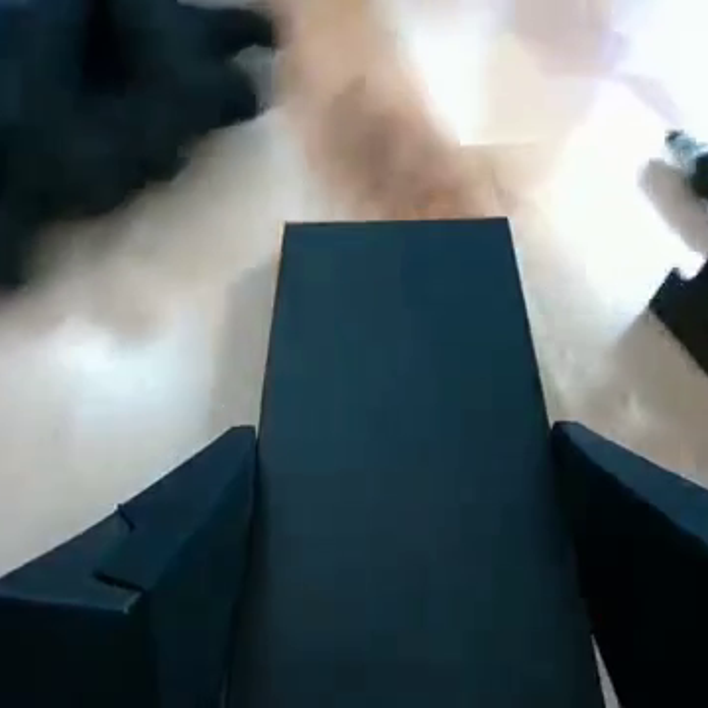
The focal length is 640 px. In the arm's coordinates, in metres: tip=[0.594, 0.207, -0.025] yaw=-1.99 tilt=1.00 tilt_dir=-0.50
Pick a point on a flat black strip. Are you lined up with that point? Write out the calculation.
Flat black strip: at (398, 453)
Going straight down, the gripper lands at: (426, 464)
Gap right in the image ≈ -0.007 m
Gap up in the image ≈ -0.006 m
Image right, in the arm's axes = (cos(yaw), sin(yaw)) = (cos(-1.99), sin(-1.99)) = (-0.407, -0.913)
Image up, in the arm's axes = (-sin(yaw), cos(yaw)) = (0.913, -0.407)
Move = gap right * image right + gap up * image up = -0.007 * (-0.407, -0.913) + (-0.006) * (0.913, -0.407) = (-0.003, 0.009) m
Target = tip + move = (0.594, 0.207) + (-0.003, 0.009) = (0.591, 0.216) m
Distance to move = sqrt((-0.003)^2 + 0.009^2) = 0.009 m
Lined up (within 0.02 m)? 0.009 < 0.02, so yes
